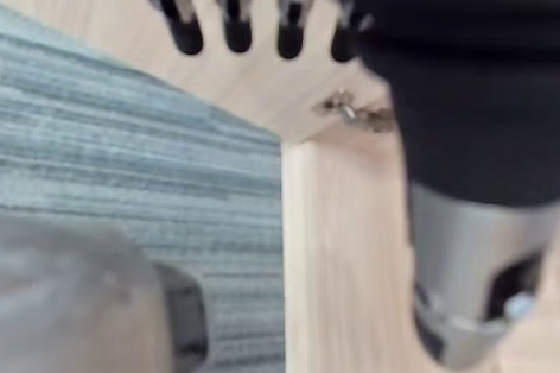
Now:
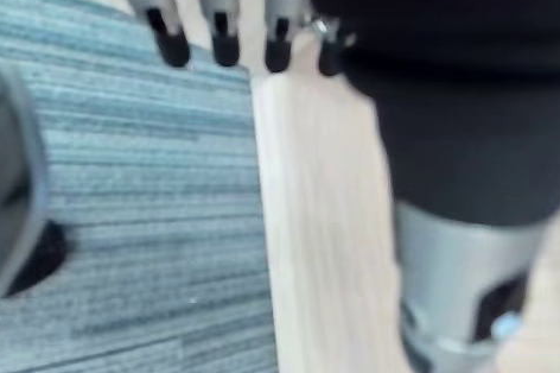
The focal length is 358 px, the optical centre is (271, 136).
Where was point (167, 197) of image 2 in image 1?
[196, 253]
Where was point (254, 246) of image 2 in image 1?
[272, 307]
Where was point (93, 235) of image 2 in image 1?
hidden
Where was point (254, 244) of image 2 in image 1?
[272, 304]
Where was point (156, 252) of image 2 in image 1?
hidden
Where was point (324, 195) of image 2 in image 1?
[343, 262]
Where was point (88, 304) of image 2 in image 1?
hidden
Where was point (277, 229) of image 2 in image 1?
[295, 292]
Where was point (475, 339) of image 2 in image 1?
on the gripper
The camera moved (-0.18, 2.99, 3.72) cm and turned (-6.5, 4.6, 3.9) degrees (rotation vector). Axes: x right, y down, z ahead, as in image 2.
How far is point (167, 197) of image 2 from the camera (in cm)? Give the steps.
Match in image 1: (196, 253)
Lens distortion: small
Corrected for the turn = (196, 253) rotated by (6.5, -4.6, -3.9) degrees = (175, 217)
Disparity in y = 217 - 197 = 20 px
Pixels from centre = 217 - 136 = 81 px
Depth = (focal length * move down - pixels from centre * move ahead) / disparity = (358 * 2.99 - 81 * 3.72) / 20 = (1070.42 - 301.32) / 20 = 769.1 / 20 = 38.5 cm
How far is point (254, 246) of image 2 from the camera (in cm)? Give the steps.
Match in image 1: (272, 307)
Lens distortion: small
Corrected for the turn = (272, 307) rotated by (6.5, -4.6, -3.9) degrees = (254, 260)
Disparity in y = 260 - 246 = 14 px
Pixels from centre = 260 - 136 = 124 px
Depth = (focal length * move down - pixels from centre * move ahead) / disparity = (358 * 2.99 - 124 * 3.72) / 14 = (1070.42 - 461.28) / 14 = 609.14 / 14 = 43.5 cm
